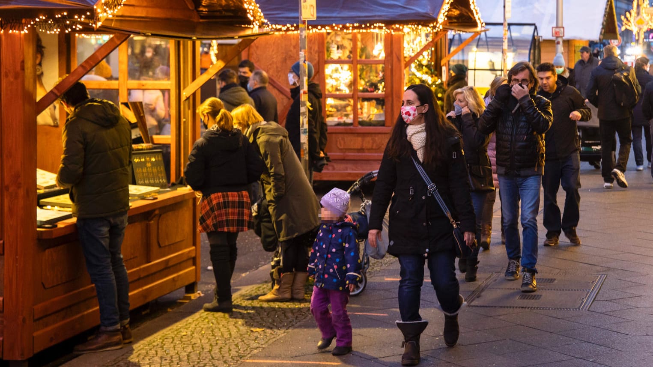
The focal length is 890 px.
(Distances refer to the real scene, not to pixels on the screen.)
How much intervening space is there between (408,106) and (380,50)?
8892 mm

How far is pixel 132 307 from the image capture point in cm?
698

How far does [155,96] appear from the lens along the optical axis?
28.1 ft

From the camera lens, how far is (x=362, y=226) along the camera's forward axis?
720cm

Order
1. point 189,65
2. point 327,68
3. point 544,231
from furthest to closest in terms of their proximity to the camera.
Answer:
point 327,68 → point 544,231 → point 189,65

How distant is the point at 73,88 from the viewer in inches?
243

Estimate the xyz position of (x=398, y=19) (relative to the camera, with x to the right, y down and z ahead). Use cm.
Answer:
(93, -211, 1145)

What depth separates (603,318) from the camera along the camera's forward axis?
6.56m

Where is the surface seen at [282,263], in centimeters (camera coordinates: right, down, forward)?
(-38, 70, 774)

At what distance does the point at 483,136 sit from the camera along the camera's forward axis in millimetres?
8062

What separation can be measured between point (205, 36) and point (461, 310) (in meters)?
3.42

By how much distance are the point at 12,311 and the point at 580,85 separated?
16113mm

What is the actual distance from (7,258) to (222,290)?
1.98m

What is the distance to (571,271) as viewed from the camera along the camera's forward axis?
8.32m

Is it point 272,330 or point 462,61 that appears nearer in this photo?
point 272,330

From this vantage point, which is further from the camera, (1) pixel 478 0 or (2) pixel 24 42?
(1) pixel 478 0

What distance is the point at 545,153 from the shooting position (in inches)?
369

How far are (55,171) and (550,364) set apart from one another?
4926 millimetres

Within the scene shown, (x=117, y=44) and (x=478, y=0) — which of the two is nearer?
(x=117, y=44)

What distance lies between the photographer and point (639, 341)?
5926 millimetres

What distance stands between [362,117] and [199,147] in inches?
304

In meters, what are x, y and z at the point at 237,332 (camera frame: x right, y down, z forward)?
(-0.67, 1.12, 6.67)

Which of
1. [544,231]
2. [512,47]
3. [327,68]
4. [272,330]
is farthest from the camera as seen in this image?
[512,47]
